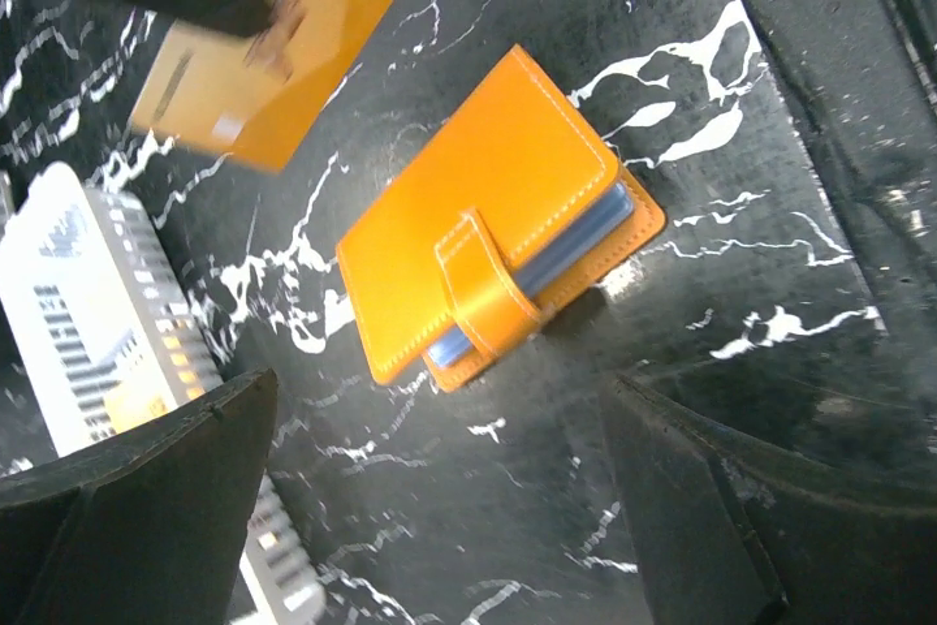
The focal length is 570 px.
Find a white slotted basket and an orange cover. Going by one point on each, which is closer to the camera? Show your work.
White slotted basket: pixel (107, 335), depth ≈ 32.7 cm
Orange cover: pixel (517, 166), depth ≈ 17.2 cm
Comparison: 17.2 < 32.7
Answer: orange cover
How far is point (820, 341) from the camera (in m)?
0.167
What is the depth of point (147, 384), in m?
0.316
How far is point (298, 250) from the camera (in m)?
0.264
